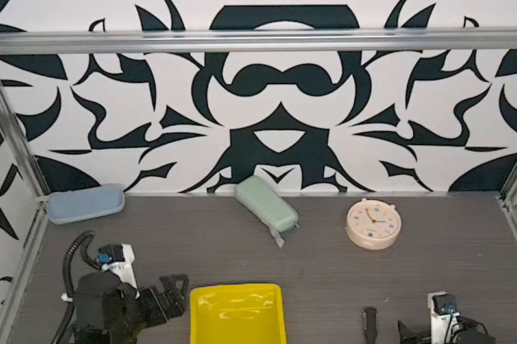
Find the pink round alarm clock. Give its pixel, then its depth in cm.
(372, 224), 114.2 cm
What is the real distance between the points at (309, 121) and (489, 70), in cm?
38.7
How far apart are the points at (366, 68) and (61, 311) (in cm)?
76.5
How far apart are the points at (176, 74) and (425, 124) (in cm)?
57.1
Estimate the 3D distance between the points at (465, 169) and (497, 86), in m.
0.22
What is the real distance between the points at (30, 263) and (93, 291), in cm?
60.4
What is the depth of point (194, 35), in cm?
97.0
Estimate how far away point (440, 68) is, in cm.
102.5
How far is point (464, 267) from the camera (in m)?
1.13
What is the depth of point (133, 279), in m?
0.78
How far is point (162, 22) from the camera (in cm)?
94.2
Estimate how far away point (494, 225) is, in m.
1.21
